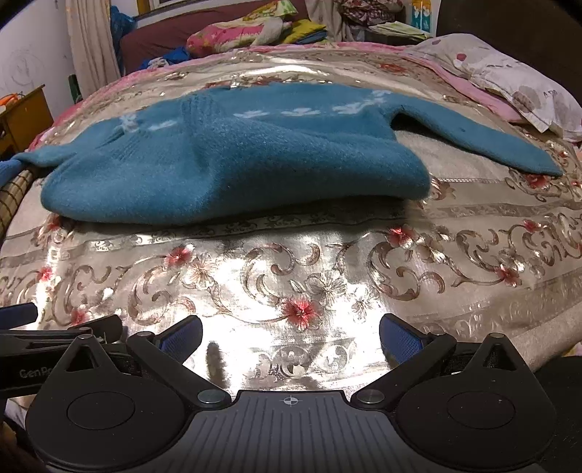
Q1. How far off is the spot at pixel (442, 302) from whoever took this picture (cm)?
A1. 16.9cm

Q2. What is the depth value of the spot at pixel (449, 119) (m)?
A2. 0.330m

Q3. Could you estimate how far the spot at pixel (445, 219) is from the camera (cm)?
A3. 22.4cm

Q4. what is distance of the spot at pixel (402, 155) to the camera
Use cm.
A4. 19.0cm

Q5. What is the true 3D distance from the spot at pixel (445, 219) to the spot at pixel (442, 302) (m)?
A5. 0.094m

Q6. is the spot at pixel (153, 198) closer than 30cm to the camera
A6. Yes

